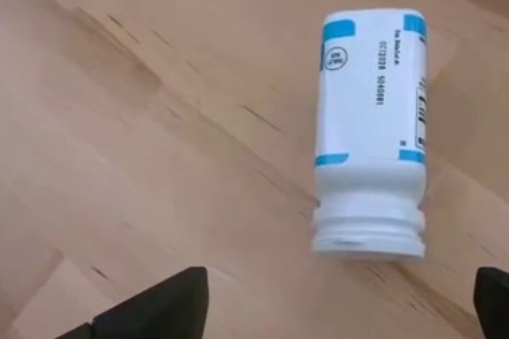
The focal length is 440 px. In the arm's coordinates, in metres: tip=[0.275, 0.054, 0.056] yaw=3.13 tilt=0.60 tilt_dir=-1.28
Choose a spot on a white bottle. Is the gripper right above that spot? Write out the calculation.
White bottle: at (369, 154)
Where the gripper would land: (365, 289)
Gap right in the image ≈ 0.006 m
Gap up in the image ≈ 0.041 m
Image right, in the arm's axes = (cos(yaw), sin(yaw)) = (cos(3.13), sin(3.13)) = (-1.000, 0.012)
Image up, in the arm's axes = (-sin(yaw), cos(yaw)) = (-0.012, -1.000)
Move = gap right × image right + gap up × image up = 0.006 × (-1.000, 0.012) + 0.041 × (-0.012, -1.000) = (-0.006, -0.041) m
Target = tip + move = (0.275, 0.054) + (-0.006, -0.041) = (0.269, 0.013) m
Length of the move = √((-0.006)² + (-0.041)²) = 0.041 m
Lined up (within 0.02 m)? 0.041 ≥ 0.02, so no
